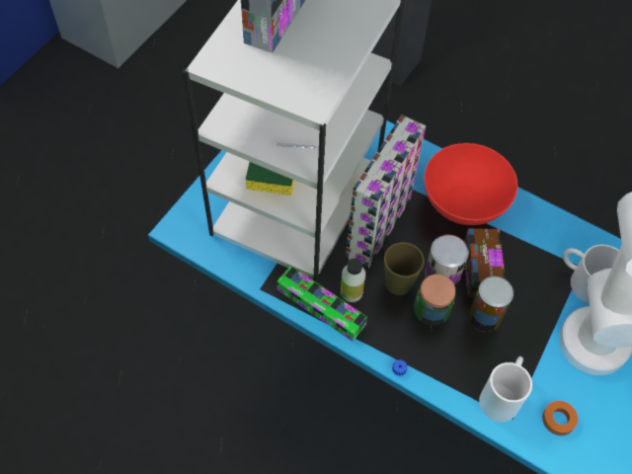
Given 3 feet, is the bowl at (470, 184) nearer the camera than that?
no

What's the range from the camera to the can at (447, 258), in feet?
5.6

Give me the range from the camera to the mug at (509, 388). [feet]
5.5

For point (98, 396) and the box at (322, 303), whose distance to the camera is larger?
point (98, 396)

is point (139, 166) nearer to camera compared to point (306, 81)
no

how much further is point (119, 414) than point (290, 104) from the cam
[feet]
3.7

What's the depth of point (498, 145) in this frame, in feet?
9.9

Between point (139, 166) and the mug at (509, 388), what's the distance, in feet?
5.5

